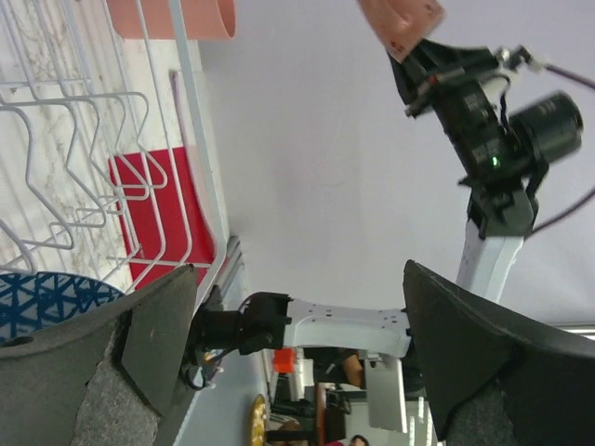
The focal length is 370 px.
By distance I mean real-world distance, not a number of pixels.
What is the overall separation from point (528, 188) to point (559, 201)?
473 millimetres

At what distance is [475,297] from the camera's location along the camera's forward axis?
102mm

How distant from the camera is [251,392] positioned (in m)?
0.894

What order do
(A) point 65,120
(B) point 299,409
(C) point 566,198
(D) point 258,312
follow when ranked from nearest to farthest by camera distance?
(A) point 65,120
(D) point 258,312
(C) point 566,198
(B) point 299,409

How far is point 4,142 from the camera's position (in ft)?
0.864

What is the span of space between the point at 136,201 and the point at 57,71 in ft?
0.531

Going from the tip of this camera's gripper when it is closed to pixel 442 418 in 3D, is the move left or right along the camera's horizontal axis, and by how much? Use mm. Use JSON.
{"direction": "right", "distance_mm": 43}

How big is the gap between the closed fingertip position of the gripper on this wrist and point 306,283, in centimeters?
77.9

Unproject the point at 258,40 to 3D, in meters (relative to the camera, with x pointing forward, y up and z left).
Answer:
(0.724, 0.368, 0.088)

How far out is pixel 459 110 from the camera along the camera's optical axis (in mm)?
409

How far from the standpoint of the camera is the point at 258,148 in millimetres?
802

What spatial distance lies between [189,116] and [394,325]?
1.560 ft

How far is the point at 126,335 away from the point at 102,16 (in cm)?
42.8

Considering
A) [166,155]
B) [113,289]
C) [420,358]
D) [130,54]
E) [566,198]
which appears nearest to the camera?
[420,358]

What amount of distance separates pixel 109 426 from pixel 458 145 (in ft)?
1.426

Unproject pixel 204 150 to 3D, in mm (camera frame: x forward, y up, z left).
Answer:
(359, 73, 97)

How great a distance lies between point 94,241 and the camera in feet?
1.168

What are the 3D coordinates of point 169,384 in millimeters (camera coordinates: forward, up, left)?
(118, -52, 44)

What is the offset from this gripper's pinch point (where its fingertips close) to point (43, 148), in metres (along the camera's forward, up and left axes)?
(0.149, 0.082, 0.214)

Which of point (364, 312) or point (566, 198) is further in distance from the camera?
point (566, 198)

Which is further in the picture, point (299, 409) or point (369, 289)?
point (299, 409)

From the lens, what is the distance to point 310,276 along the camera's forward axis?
90.9 centimetres

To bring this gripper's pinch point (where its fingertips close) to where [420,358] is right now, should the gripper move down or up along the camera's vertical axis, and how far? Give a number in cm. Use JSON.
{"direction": "down", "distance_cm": 2.8}

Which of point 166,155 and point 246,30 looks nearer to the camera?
point 166,155

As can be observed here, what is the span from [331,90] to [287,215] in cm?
29.1

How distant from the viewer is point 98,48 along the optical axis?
37.8 centimetres

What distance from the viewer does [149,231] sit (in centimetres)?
45.7
